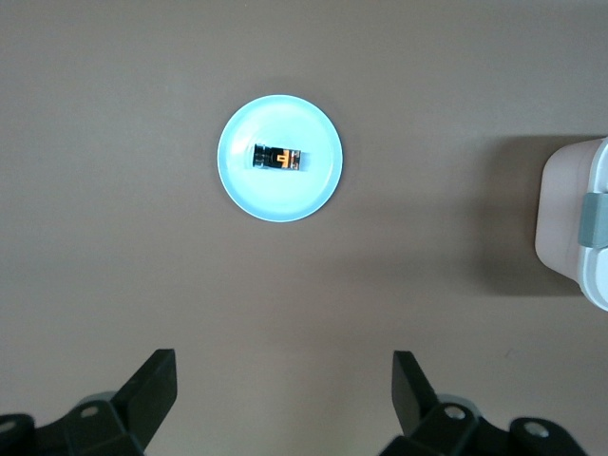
1. distance camera the blue plate
I need it in centimetres.
54.8
2. What's the actual width across the blue plate in centimetres?
18.5
